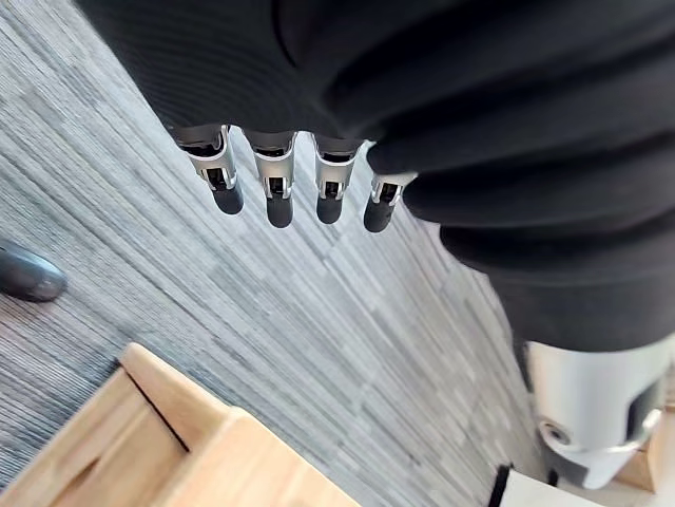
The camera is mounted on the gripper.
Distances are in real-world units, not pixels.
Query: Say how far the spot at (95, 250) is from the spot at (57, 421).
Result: Estimated: 10.2 in.
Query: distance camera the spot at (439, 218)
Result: Somewhere near 3.1 in.
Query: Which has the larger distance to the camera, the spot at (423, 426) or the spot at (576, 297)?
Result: That's the spot at (423, 426).
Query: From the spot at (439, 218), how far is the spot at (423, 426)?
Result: 44.2 in or so.
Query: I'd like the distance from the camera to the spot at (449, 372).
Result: Close to 44.6 in.
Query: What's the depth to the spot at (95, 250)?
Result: Depth: 19.7 in.
